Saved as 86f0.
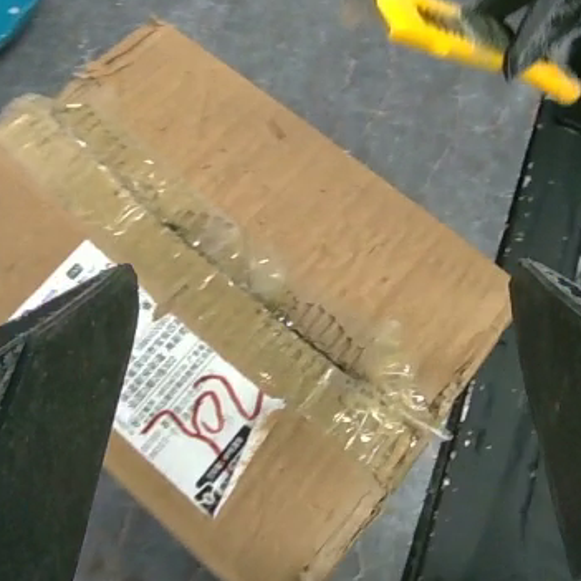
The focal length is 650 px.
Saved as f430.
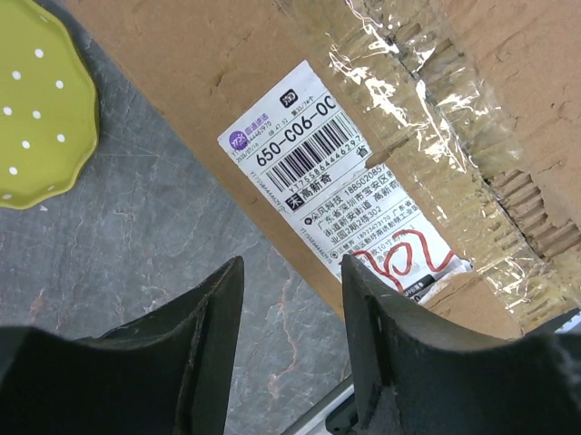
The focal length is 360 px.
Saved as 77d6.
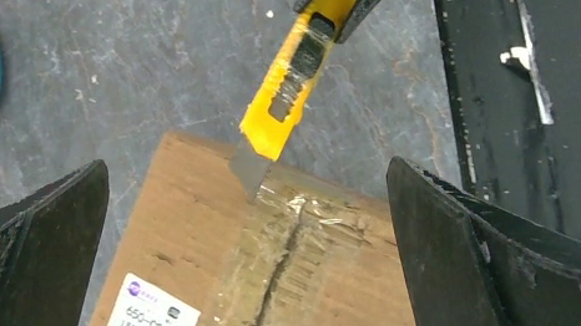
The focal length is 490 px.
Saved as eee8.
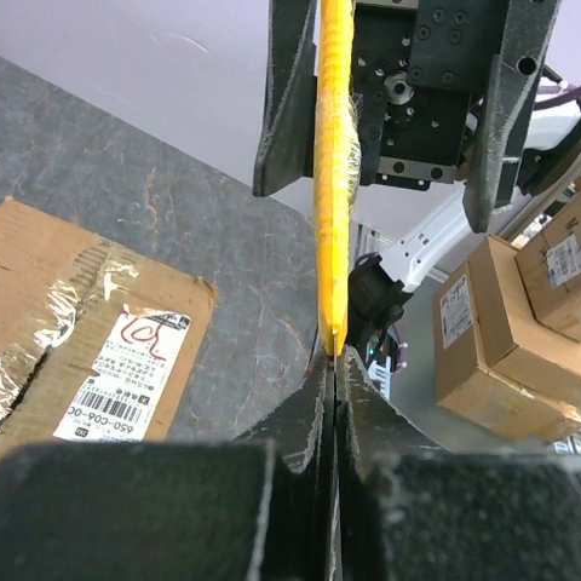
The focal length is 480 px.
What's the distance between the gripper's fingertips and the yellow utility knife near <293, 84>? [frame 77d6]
8.7 centimetres.
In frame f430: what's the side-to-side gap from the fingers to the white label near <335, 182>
Right 1.9 centimetres.
